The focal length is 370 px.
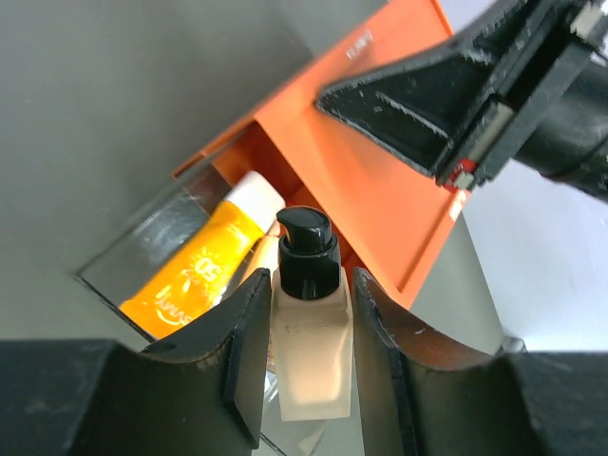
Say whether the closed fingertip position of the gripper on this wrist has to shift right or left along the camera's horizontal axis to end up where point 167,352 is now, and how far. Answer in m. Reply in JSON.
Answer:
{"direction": "left", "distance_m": 0.027}

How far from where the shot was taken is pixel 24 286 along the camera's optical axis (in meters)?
0.246

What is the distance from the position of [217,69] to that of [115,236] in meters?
0.180

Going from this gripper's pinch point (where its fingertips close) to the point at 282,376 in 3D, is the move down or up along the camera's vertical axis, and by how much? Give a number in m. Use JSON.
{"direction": "down", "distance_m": 0.039}

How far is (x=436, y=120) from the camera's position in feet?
0.650

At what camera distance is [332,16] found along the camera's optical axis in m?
0.452

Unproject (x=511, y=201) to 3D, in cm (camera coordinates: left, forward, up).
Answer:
(-30.0, 54.5, 4.0)

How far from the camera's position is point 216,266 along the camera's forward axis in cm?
23.0

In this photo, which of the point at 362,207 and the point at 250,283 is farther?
the point at 362,207

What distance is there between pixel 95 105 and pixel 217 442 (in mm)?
290

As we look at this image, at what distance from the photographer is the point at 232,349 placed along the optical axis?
0.078 meters

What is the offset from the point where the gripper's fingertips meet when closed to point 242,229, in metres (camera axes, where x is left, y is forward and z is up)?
(0.043, 0.085, 0.019)

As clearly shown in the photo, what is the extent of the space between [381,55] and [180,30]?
18.7 centimetres

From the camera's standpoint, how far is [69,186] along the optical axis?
0.267 m

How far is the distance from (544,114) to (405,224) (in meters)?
0.115

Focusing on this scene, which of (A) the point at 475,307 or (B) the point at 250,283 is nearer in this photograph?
(B) the point at 250,283

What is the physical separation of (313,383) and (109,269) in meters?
0.203

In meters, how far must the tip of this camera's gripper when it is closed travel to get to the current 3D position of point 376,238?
0.108

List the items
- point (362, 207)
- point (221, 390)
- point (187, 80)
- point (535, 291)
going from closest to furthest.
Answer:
point (221, 390) → point (362, 207) → point (187, 80) → point (535, 291)

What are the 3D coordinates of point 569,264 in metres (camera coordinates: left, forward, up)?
(-0.377, 0.530, -0.052)

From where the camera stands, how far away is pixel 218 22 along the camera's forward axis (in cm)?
35.4

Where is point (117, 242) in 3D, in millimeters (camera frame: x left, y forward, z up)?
(147, 283, -11)

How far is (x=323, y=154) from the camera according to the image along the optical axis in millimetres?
225

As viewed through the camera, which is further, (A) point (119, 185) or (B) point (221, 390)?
(A) point (119, 185)

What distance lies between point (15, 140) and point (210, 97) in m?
0.155

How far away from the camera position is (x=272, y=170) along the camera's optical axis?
0.274 metres

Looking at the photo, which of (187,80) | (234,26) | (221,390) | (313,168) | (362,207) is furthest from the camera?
(234,26)
